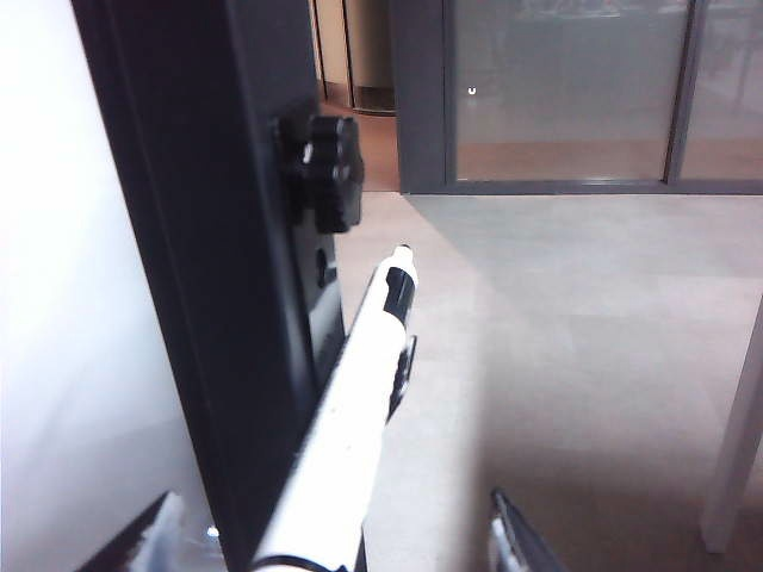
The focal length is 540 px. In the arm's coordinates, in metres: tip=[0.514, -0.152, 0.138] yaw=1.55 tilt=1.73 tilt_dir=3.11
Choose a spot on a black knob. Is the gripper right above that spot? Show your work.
Black knob: pixel (332, 161)
Where the gripper would land: (337, 495)
Gap right in the picture ≈ 0.002 m
Gap up in the picture ≈ 0.023 m
Picture right, in the arm's axes = (cos(yaw), sin(yaw)) = (cos(1.55), sin(1.55)) = (0.021, 1.000)
Picture up, in the arm's axes = (-sin(yaw), cos(yaw)) = (-1.000, 0.021)
Move = gap right * picture right + gap up * picture up = 0.002 * (0.021, 1.000) + 0.023 * (-1.000, 0.021) = (-0.023, 0.002) m
Goal = tip + move = (0.514, -0.152) + (-0.023, 0.002) = (0.491, -0.150) m
Distance to move = sqrt((-0.023)^2 + 0.002^2) = 0.023 m
Lined up (within 0.02 m)? 0.023 >= 0.02, so no
